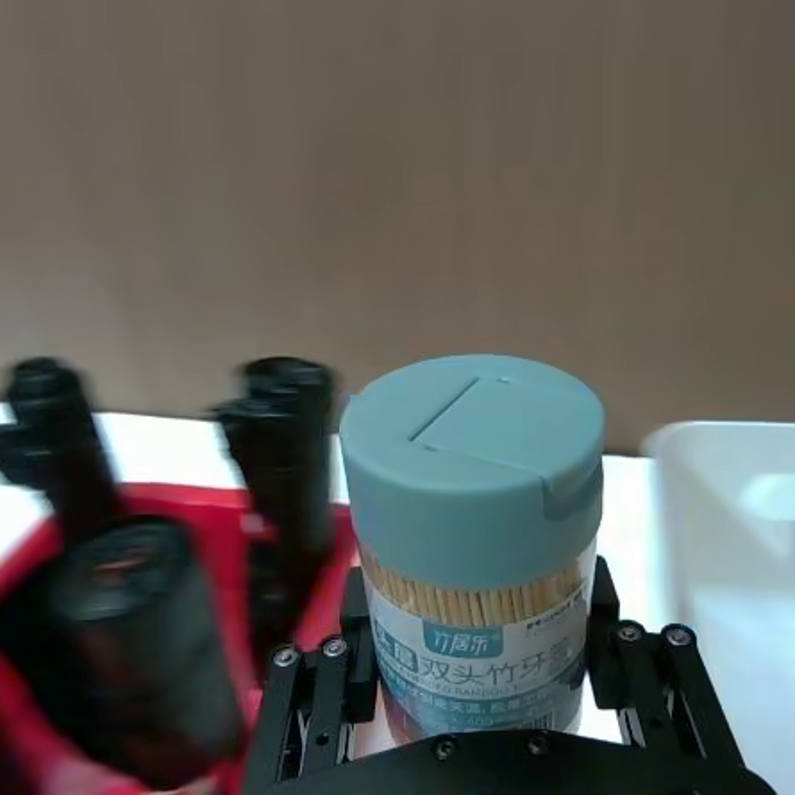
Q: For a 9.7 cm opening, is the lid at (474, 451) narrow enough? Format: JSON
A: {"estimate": true}
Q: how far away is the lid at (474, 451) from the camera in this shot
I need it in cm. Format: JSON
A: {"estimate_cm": 11}
